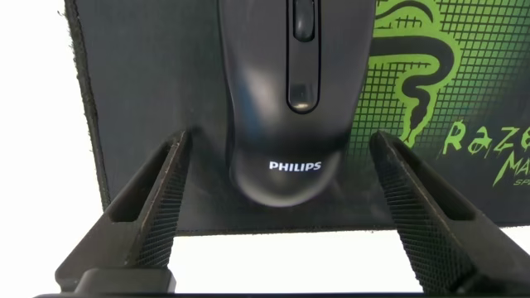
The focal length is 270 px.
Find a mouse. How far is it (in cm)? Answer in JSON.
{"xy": [295, 41], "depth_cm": 9.0}
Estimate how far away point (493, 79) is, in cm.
13.4
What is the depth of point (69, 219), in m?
0.142
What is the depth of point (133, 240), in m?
0.072
